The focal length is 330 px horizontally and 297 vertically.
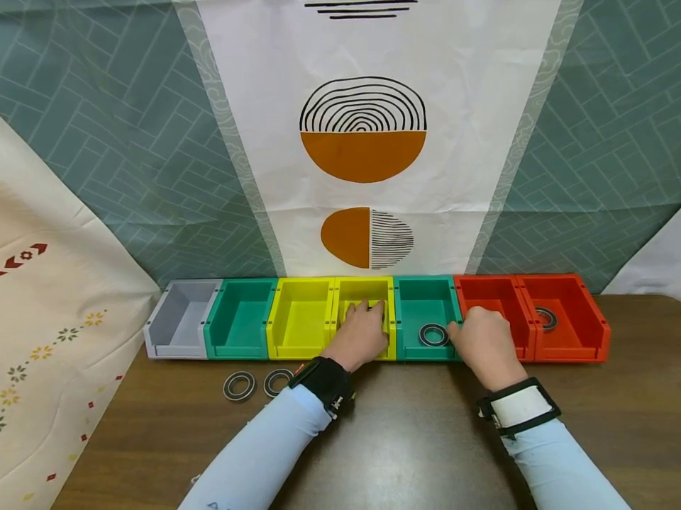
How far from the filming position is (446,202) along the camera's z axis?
472mm

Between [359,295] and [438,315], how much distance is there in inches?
5.99

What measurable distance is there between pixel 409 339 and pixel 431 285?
0.138 m

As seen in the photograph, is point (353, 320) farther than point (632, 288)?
No

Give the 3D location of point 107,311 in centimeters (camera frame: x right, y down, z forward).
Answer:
(-39.1, 10.7, 57.5)

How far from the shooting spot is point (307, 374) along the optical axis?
0.433m

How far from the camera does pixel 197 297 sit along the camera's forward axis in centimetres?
70.9

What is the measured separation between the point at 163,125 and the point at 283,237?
0.800 ft

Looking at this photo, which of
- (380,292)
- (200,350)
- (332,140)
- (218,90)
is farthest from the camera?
(380,292)

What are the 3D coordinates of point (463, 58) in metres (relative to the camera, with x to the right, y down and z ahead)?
(0.127, -0.226, 0.343)

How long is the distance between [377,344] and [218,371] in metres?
0.298

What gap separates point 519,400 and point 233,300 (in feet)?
1.655

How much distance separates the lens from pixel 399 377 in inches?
21.51

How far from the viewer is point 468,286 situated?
0.596 metres

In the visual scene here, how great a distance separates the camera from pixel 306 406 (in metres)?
0.405

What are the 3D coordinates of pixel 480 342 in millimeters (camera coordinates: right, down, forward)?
(182, 126, 428)

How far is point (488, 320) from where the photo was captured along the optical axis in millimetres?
450

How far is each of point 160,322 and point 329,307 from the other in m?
0.304

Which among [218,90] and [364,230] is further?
[364,230]

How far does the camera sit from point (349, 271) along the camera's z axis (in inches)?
23.94

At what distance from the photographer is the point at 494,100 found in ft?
1.217

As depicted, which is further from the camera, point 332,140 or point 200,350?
point 200,350

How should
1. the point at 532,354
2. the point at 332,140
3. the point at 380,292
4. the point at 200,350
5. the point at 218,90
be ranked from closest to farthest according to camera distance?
the point at 218,90, the point at 332,140, the point at 532,354, the point at 200,350, the point at 380,292
